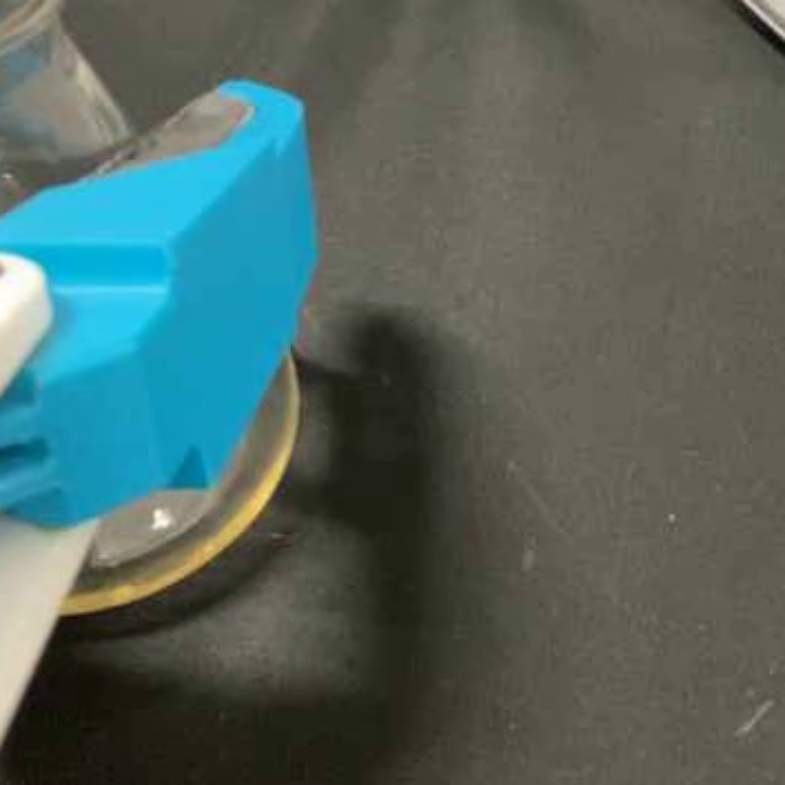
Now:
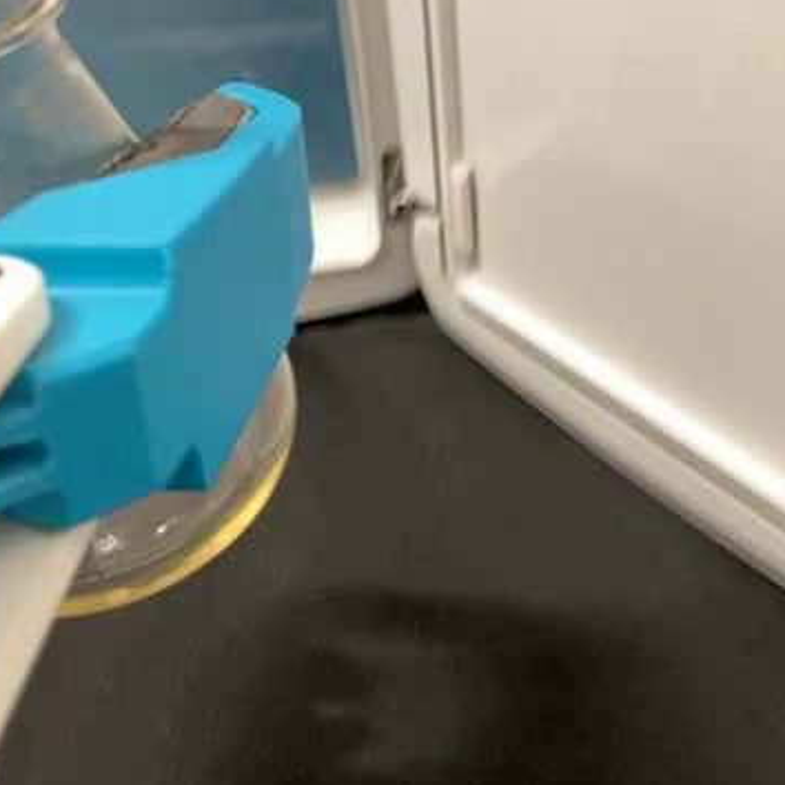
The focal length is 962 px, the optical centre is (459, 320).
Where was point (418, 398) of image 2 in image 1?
[691, 66]
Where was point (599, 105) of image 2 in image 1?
out of view
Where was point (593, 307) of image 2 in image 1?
out of view
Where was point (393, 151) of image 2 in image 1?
out of view
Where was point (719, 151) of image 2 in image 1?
out of view
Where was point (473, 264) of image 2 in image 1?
out of view
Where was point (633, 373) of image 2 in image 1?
out of view
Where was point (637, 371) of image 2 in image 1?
out of view
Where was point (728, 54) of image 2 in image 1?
out of view
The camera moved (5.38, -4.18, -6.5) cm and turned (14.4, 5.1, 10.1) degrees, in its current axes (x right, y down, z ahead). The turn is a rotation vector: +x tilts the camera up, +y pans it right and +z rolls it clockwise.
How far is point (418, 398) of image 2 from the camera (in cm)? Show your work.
Same point in image 1: (691, 66)
Lens distortion: small
Corrected for the turn = (691, 66) rotated by (-14.4, -5.1, -10.1) degrees = (571, 287)
Disparity in x = 571 - 418 = 153 px
Pixels from centre = 571 - 459 = 112 px
Depth = (focal length × move right - pixels from centre × move ahead) / disparity = (962 × 5.38 - 112 × (-6.5)) / 153 = (5175.56 - (-728)) / 153 = 5903.56 / 153 = 38.6 cm
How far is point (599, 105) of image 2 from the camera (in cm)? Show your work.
Same point in image 1: out of view, so can't triangulate
Depth by eye ≈ 29.1 cm
